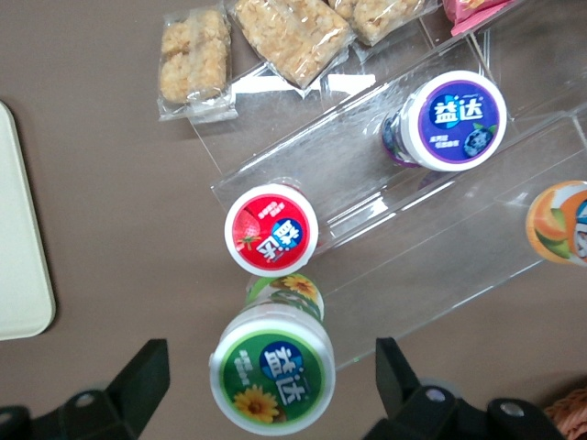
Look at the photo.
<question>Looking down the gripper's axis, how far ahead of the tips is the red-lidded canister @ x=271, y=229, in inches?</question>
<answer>2.1 inches</answer>
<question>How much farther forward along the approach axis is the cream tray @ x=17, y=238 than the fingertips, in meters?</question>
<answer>0.228 meters</answer>
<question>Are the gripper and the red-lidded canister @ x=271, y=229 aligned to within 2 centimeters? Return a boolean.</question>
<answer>false</answer>
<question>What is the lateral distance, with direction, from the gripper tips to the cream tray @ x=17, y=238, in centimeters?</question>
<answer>29.7 centimeters to the left</answer>
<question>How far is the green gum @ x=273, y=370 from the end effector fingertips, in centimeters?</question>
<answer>1.2 centimeters</answer>
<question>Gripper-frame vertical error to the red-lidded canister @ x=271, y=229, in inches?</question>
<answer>1.6 inches up</answer>
